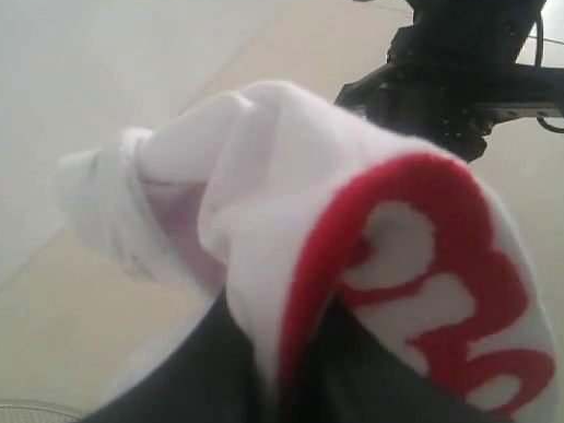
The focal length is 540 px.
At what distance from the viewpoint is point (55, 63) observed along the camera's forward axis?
1.853 feet

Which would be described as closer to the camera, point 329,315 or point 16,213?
point 329,315

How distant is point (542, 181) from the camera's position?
66.0 cm

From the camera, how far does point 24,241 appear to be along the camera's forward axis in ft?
2.058

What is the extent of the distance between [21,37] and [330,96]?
42.2cm

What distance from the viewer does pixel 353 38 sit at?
88.1 cm

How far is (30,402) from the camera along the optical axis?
51.9 cm

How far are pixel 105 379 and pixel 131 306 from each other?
0.080 meters

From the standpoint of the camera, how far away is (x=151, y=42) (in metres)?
0.682

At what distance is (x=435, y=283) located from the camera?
5.24 inches

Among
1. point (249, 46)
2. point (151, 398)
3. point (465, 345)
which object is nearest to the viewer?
point (151, 398)

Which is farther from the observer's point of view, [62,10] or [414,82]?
[62,10]

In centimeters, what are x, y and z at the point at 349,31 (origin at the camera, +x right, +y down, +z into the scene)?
(11.3, -30.3, 89.6)

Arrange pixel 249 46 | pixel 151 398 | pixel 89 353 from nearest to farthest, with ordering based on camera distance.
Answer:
pixel 151 398
pixel 89 353
pixel 249 46

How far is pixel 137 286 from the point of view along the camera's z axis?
59.6 centimetres

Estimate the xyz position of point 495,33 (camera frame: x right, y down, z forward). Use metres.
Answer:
(0.137, -0.115, 0.347)

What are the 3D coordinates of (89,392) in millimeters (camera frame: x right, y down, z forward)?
(-184, 173, 523)

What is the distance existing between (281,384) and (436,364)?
6.7cm

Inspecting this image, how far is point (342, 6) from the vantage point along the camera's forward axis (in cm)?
94.9

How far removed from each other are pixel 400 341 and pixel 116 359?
0.459 m

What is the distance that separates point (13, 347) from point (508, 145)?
0.627 m

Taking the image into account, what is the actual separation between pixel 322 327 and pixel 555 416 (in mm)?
478

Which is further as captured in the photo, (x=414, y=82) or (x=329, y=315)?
(x=414, y=82)
